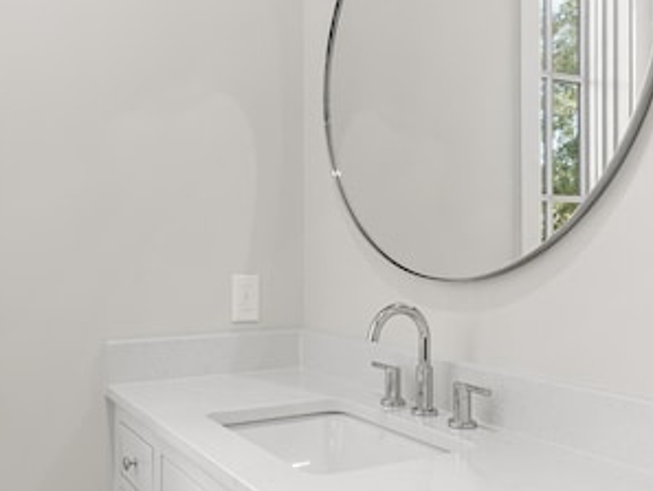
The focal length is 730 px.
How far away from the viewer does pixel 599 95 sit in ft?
4.04

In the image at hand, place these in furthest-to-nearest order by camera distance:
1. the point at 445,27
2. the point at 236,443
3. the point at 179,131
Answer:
1. the point at 179,131
2. the point at 445,27
3. the point at 236,443

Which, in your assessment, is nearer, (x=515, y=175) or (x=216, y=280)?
(x=515, y=175)

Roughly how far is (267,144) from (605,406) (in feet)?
3.61

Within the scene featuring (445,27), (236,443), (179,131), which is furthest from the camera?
(179,131)

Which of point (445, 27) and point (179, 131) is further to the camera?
point (179, 131)

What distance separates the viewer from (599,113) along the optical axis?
4.04ft

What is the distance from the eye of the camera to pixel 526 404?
1342 millimetres

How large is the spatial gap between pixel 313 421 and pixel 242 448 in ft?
1.29

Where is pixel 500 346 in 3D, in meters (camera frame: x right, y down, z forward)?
(0.33, 0.19, 1.42)

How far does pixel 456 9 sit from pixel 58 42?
91 centimetres

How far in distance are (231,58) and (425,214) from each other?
70 cm

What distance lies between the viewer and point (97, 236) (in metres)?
1.71

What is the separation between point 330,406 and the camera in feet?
5.37

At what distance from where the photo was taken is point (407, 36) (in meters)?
1.64

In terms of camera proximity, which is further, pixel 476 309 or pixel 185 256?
pixel 185 256

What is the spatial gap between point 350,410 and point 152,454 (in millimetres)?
434

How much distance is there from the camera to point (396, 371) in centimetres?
152

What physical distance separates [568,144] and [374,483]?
0.65 m

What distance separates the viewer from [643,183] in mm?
1182

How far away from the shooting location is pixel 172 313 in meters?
1.82

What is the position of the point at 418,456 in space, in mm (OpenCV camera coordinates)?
(170, 396, 1378)

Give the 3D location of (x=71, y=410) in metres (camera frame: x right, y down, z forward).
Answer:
(-0.61, 0.39, 1.69)
